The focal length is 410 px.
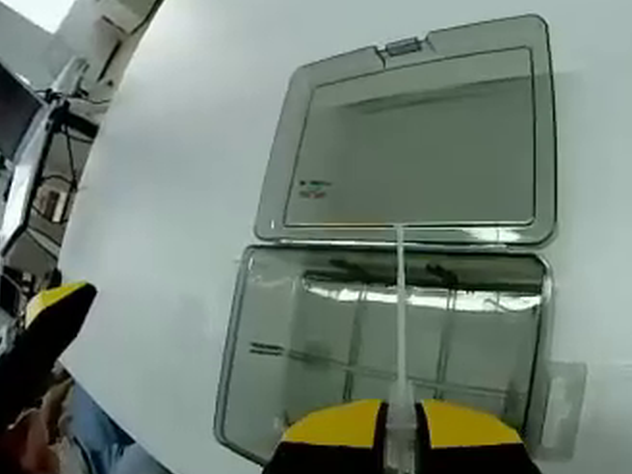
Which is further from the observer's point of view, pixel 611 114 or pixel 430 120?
pixel 430 120

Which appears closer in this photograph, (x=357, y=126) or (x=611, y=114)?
(x=611, y=114)

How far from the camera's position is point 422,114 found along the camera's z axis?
21.8 centimetres

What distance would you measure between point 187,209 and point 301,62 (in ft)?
0.570

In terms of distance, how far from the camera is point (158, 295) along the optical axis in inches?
14.75

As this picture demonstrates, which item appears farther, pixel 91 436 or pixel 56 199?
pixel 56 199

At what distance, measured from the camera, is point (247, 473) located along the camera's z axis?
24.7 centimetres

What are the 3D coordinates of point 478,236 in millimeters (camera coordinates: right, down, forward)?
(68, 0, 160)

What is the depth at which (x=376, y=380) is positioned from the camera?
0.681 feet

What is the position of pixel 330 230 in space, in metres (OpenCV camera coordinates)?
(0.008, -0.004, 0.216)

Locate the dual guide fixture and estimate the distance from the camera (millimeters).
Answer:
[384,349], 210 millimeters

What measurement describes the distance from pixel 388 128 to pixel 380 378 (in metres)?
0.141

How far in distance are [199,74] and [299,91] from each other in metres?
0.285

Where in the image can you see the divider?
(399,311)

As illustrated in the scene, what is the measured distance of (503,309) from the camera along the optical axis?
0.176 metres

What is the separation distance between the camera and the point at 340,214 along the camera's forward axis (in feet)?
0.720

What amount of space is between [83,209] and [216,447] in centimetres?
53.3

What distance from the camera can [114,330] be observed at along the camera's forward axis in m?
0.425

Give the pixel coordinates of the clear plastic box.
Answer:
(386,272)

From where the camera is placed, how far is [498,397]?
0.165 meters
